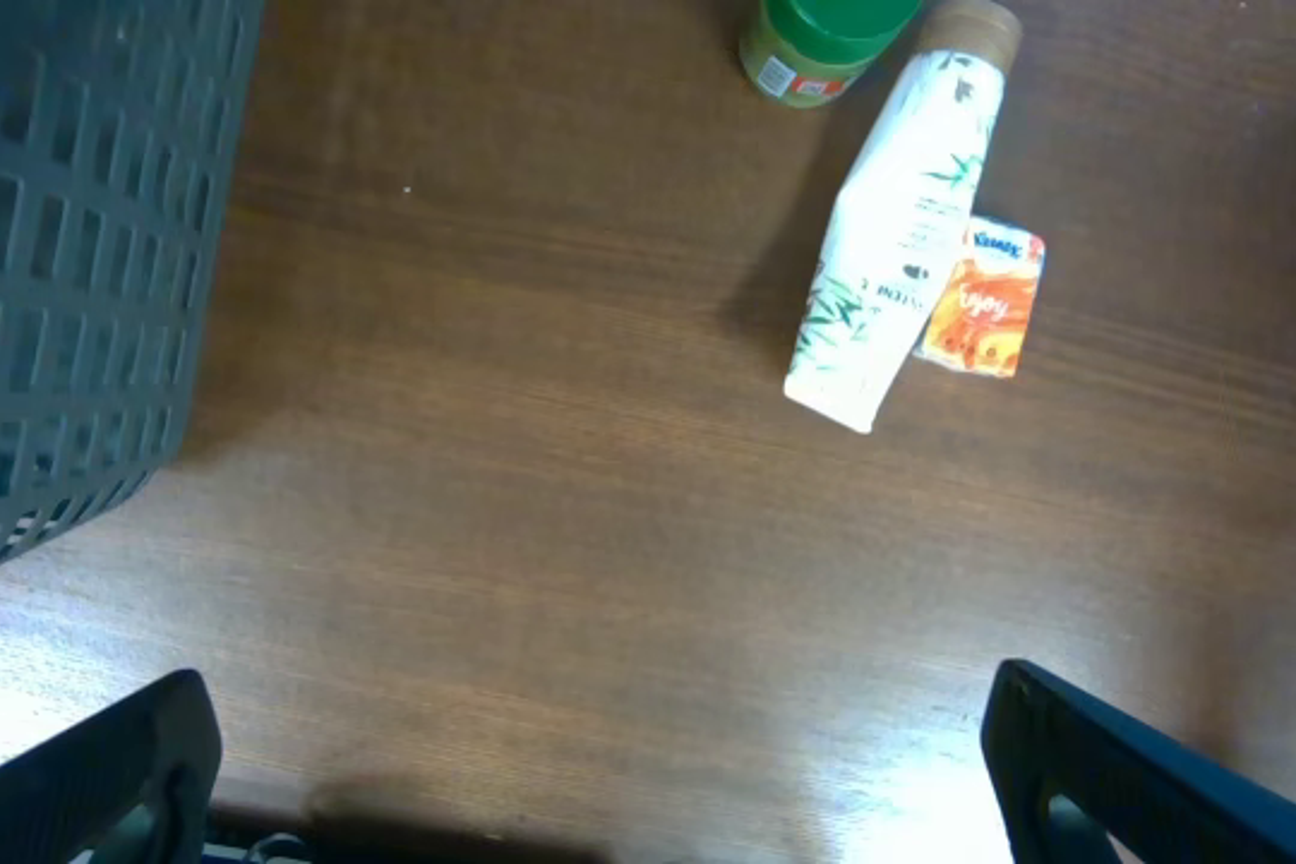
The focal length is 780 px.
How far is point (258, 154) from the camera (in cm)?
40.6
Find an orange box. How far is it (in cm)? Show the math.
Pixel: (975, 332)
Edges: (962, 370), (1016, 229)
Size in pixels = √((1016 − 962)² + (370 − 229)²) = 151 px
Actual size ≈ 7.8 cm
Distance from the camera = focal length × actual size / size in pixels = 780 × 7.8 / 151 = 40.3 cm
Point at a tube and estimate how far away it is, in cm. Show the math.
Pixel: (901, 217)
Edges: (843, 189), (963, 230)
Size in pixels = √((963 − 843)² + (230 − 189)²) = 127 px
Actual size ≈ 6.3 cm
Distance from the camera = focal length × actual size / size in pixels = 780 × 6.3 / 127 = 38.7 cm
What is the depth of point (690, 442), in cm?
42.2
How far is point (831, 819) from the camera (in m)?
0.437
